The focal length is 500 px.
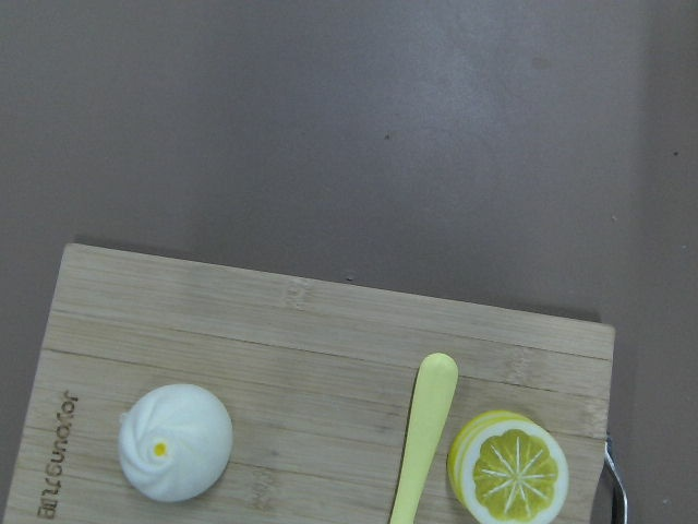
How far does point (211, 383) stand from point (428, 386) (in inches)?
4.89

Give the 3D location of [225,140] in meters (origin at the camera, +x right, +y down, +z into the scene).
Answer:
(-0.081, -0.078, 0.328)

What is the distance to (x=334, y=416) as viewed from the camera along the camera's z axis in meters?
0.288

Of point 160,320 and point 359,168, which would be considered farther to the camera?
point 359,168

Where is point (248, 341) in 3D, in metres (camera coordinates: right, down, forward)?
(-0.060, 0.047, 0.294)

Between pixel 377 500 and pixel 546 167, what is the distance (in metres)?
0.227

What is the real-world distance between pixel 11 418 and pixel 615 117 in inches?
16.66

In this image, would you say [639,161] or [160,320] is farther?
[639,161]

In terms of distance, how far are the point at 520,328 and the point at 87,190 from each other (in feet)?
0.925

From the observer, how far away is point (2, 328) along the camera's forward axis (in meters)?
0.311

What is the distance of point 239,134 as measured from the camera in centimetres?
32.8

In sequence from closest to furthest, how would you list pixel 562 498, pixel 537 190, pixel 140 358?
pixel 562 498, pixel 140 358, pixel 537 190

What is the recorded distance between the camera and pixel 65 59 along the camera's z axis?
0.335 meters

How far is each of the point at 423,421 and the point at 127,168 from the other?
0.242m

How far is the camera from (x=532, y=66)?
1.095 ft

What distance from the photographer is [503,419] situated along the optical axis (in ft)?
0.895

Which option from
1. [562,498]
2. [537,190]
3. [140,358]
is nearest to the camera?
[562,498]

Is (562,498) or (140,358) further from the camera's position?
(140,358)

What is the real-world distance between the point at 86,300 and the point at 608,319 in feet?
1.035

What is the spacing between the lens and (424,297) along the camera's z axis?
0.297 meters

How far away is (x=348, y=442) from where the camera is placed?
0.285 metres

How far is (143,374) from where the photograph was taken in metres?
0.292

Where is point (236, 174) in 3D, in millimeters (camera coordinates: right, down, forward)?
(-74, -56, 325)
